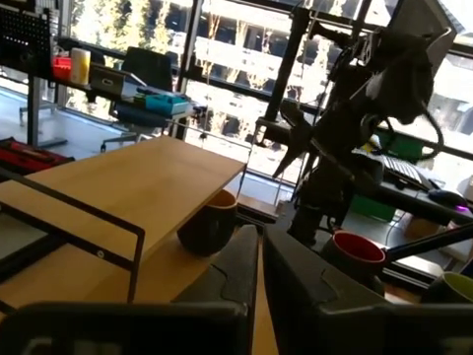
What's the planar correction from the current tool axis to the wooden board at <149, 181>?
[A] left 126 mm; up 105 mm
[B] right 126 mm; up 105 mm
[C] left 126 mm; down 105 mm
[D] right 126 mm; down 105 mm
[C] left 126 mm; down 105 mm
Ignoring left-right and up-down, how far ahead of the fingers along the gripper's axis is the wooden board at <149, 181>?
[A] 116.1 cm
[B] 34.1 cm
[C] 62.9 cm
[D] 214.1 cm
[B] 34.1 cm
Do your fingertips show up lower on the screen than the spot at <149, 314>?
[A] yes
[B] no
[B] no
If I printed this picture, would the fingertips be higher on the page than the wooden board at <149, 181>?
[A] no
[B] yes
[A] no
